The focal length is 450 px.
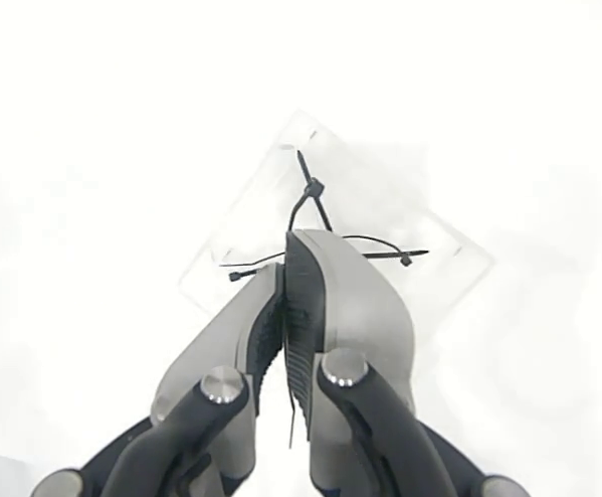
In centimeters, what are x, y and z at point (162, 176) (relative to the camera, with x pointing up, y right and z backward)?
(3.7, -7.3, -23.1)

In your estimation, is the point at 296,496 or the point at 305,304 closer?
the point at 305,304

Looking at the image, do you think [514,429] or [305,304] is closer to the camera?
[305,304]

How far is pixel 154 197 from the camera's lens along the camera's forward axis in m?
0.23

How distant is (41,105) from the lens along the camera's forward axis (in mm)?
237

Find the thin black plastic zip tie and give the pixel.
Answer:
(310, 189)

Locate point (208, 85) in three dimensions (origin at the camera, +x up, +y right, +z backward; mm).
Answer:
(79, -45, -217)

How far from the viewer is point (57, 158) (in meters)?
0.24

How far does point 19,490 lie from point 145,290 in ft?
4.27

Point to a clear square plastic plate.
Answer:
(403, 204)

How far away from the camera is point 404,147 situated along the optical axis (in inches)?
8.04

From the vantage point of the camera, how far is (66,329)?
26.3 centimetres

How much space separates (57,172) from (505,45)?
0.751ft

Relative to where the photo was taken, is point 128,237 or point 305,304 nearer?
point 305,304

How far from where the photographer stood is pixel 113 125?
23.1 cm

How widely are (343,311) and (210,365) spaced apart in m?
0.03

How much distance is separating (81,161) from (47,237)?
5.2 cm

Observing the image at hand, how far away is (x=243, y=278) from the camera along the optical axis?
0.764 ft

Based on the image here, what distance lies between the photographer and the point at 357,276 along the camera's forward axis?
11.1 cm
